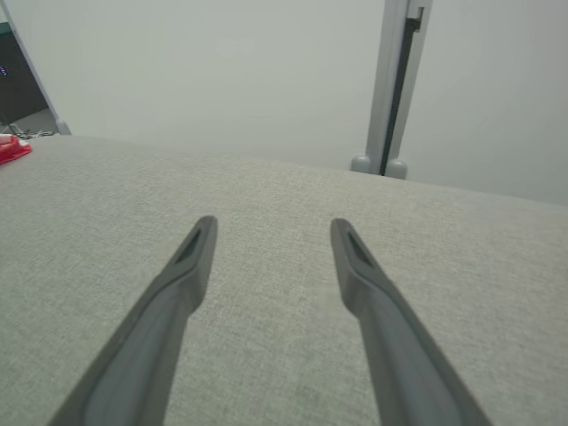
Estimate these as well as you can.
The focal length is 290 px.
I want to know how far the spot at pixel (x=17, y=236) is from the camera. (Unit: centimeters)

That's 25.5 cm.

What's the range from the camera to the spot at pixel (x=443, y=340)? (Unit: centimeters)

Roughly 16.6 cm from the viewpoint.

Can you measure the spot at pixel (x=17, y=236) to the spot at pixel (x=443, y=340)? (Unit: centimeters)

My estimate is 35.5 cm.

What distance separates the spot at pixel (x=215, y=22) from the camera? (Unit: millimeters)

555 mm or so.

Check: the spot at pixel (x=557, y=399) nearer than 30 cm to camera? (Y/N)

Y

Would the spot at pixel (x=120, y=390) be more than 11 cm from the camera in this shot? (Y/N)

N

